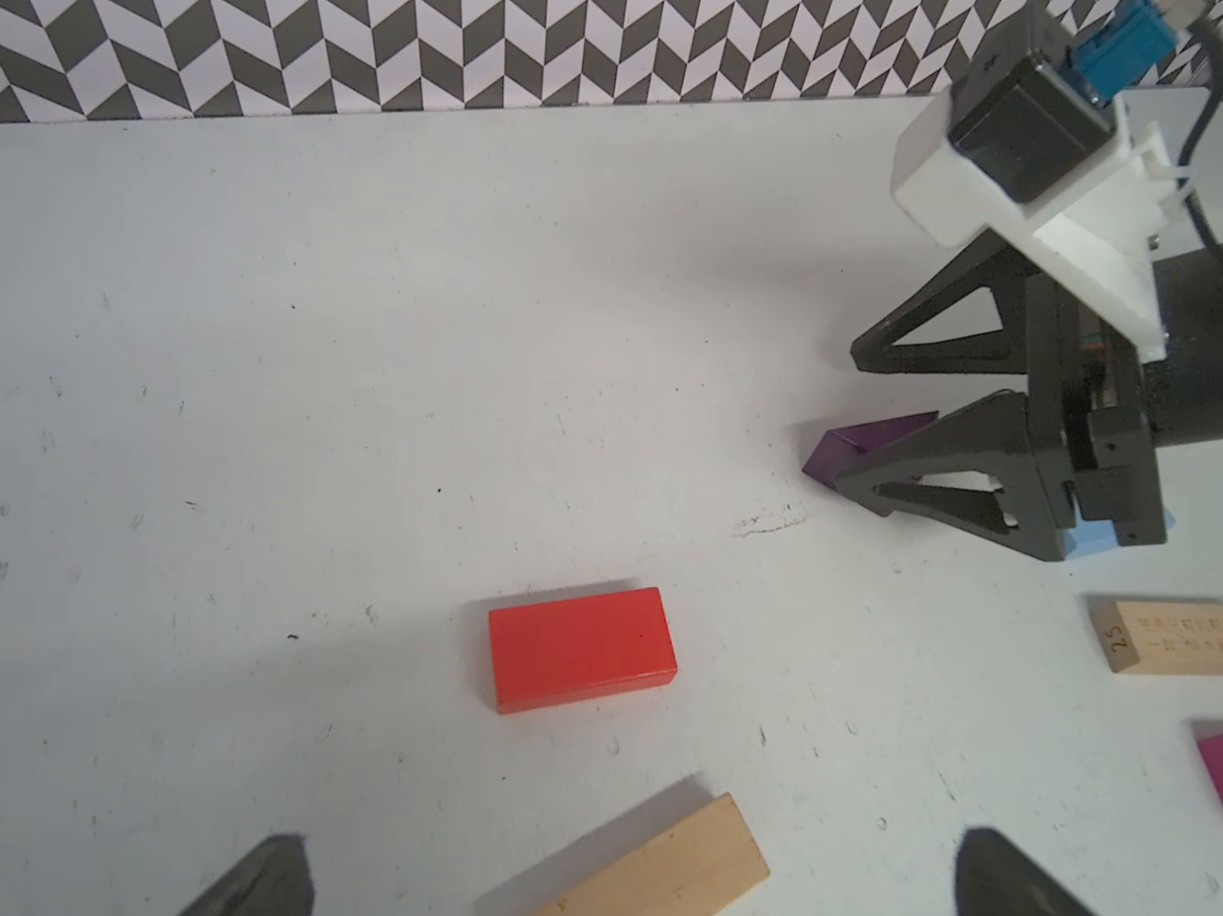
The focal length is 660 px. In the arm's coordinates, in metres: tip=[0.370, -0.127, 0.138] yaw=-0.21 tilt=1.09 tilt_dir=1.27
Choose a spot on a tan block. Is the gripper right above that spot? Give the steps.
Tan block: at (633, 900)
Where the gripper would land: (516, 894)
Error right in the image ≈ 0.032 m
Error up in the image ≈ -0.002 m
Image right, in the arm's axes = (cos(yaw), sin(yaw)) = (cos(-0.21), sin(-0.21)) = (0.978, -0.208)
Image up, in the arm's axes = (-sin(yaw), cos(yaw)) = (0.208, 0.978)
Move = error right × image right + error up × image up = 0.032 × (0.978, -0.208) + (-0.002) × (0.208, 0.978) = (0.031, -0.009) m
Target = tip + move = (0.370, -0.127) + (0.031, -0.009) = (0.401, -0.136) m
Length of the move = √(0.031² + (-0.009)²) = 0.032 m
Lined up (within 0.02 m)? 0.032 ≥ 0.02, so no
